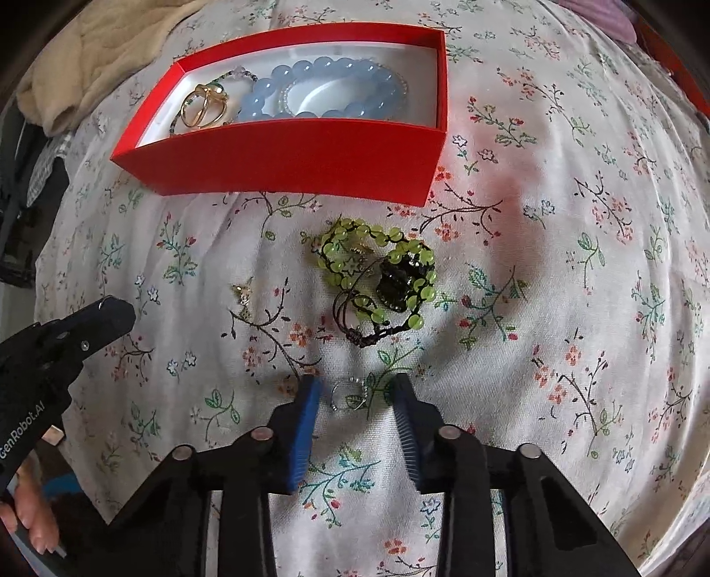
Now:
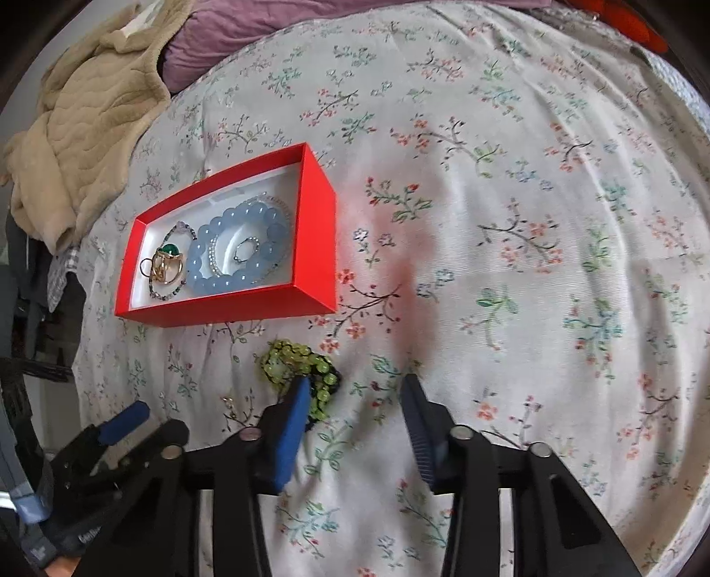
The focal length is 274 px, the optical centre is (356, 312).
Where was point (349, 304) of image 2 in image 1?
[441, 203]
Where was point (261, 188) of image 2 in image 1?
[367, 55]
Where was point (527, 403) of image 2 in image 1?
[600, 357]
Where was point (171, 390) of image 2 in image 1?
[155, 273]
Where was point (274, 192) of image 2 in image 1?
[385, 62]
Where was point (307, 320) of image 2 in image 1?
[385, 207]
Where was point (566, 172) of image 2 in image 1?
[637, 173]
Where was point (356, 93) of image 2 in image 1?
[459, 29]
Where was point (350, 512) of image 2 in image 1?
[392, 466]
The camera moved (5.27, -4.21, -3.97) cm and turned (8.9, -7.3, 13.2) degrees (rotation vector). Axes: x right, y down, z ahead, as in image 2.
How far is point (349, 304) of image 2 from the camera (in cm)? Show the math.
Same point in image 1: (441, 203)
Lens distortion: too large to triangulate
Depth by eye ≈ 16.9 cm
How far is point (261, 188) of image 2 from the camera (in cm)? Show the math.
Same point in image 1: (367, 55)
Lens distortion: too large to triangulate
Depth by eye ≈ 15.8 cm
